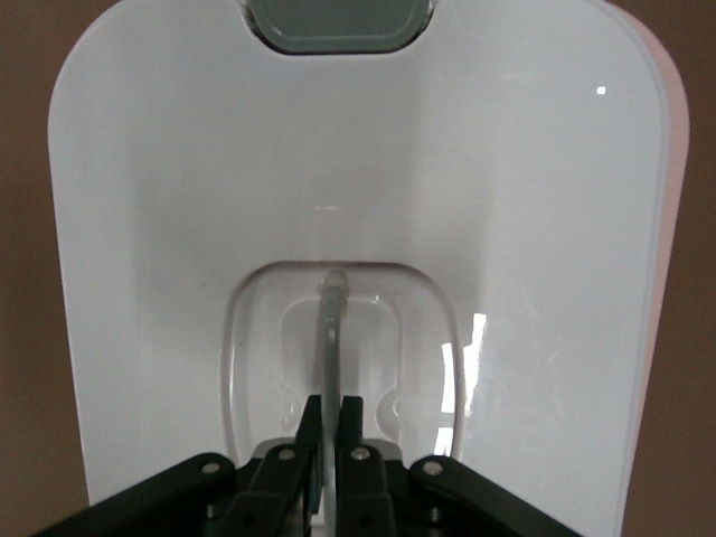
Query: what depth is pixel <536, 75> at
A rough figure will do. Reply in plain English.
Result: 0.15 m from the camera.
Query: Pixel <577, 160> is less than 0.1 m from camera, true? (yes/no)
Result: No
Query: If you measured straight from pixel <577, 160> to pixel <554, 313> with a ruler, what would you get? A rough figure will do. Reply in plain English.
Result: Looks like 0.06 m.
